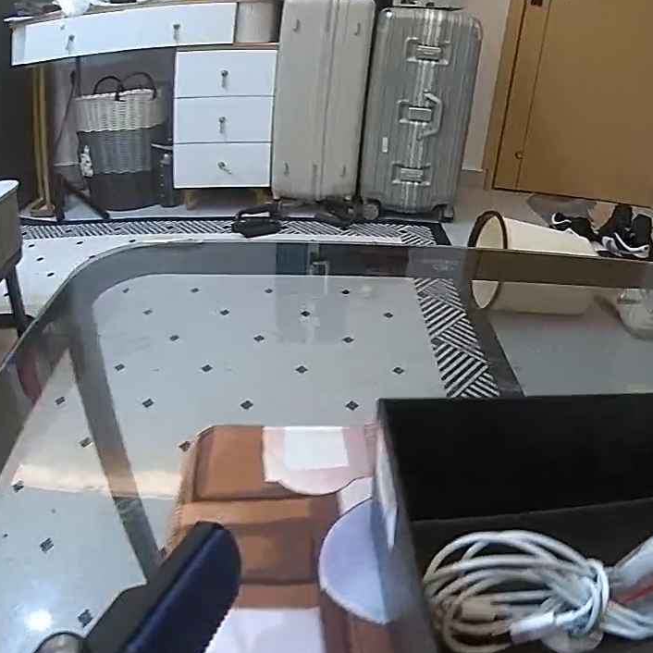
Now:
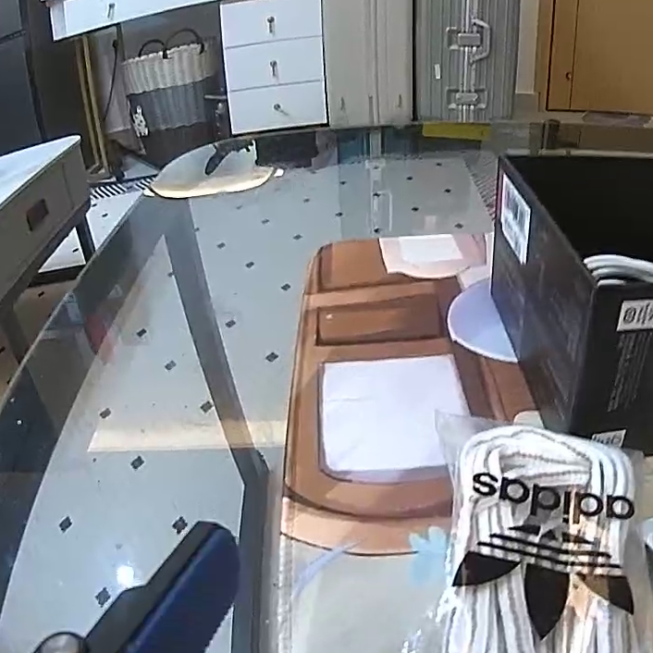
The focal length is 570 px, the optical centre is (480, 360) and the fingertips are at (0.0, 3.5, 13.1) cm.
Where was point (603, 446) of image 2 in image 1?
out of view
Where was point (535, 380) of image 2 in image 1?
[401, 651]
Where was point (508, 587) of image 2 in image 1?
out of view
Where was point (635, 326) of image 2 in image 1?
out of view
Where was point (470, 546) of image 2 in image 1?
out of view
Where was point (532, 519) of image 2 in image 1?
out of view
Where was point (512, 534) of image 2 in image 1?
out of view
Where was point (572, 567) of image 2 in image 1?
out of view
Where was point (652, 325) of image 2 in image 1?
out of view
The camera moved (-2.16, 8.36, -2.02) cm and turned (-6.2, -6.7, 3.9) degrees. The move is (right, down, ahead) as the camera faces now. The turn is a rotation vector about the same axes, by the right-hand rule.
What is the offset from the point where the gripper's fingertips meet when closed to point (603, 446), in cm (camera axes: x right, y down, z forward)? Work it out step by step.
Match in image 1: out of view, so can't triangulate
Depth by eye ≈ 17.0 cm
Right of the camera = (x − centre x) × depth / focal length = (603 − 480) × 17.0 / 570 = 3.7 cm
Down from the camera = (y − centre y) × depth / focal length = (446 − 360) × 17.0 / 570 = 2.6 cm
Offset = (right, down, depth) − fingertips = (3.7, 2.6, 17.0) − (0.0, 3.5, 13.1) = (3.7, -0.9, 3.9) cm
Would the fingertips close on that exact spot? no
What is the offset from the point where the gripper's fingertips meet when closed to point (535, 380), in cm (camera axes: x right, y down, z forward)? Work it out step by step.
Match in image 1: (401, 651)
Lens distortion: too large to triangulate
Depth by eye ≈ 22.0 cm
Right of the camera = (x − centre x) × depth / focal length = (535 − 480) × 22.0 / 570 = 2.1 cm
Down from the camera = (y − centre y) × depth / focal length = (380 − 360) × 22.0 / 570 = 0.8 cm
Offset = (right, down, depth) − fingertips = (2.1, 0.8, 22.0) − (0.0, 3.5, 13.1) = (2.1, -2.7, 8.9) cm
Would the fingertips close on that exact spot? no
